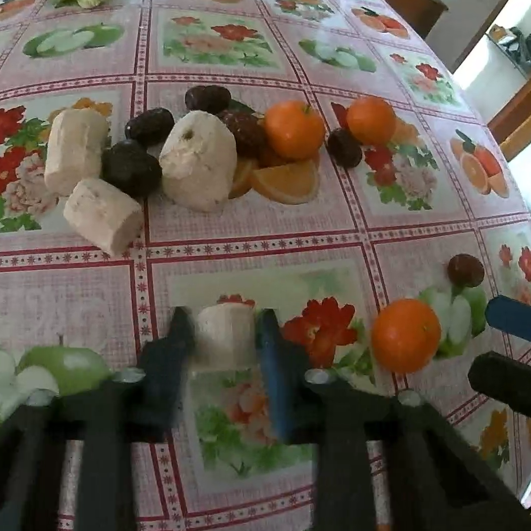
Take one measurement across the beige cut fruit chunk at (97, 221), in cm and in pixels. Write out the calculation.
Real size ≈ 2.4 cm
Edge pixels: (86, 239), (120, 190)
Size in pixels = √((120 - 86)² + (239 - 190)²) = 60 px
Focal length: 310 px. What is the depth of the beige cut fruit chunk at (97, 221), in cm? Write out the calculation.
Distance from the camera = focal length · real size / size in pixels = 310 · 2.4 / 60 = 12.4 cm
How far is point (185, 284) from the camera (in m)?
0.13
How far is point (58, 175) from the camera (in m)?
0.12
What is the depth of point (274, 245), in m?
0.15
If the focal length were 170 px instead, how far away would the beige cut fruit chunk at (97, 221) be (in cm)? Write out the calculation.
Distance from the camera = focal length · real size / size in pixels = 170 · 2.4 / 60 = 6.8 cm
